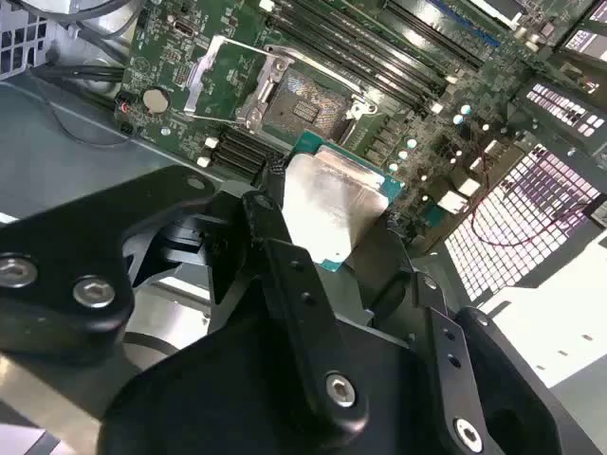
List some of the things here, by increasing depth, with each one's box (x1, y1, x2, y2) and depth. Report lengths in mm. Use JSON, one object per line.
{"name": "black cable", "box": [76, 0, 146, 40], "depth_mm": 292}
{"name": "black cable", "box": [78, 28, 129, 65], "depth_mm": 297}
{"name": "black cable", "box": [31, 64, 124, 82], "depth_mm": 299}
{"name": "green motherboard", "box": [116, 0, 590, 232], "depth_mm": 299}
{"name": "black cable", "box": [40, 74, 121, 83], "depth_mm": 310}
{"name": "black cable", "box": [46, 79, 116, 114], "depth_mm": 326}
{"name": "black cable", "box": [122, 332, 179, 356], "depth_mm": 377}

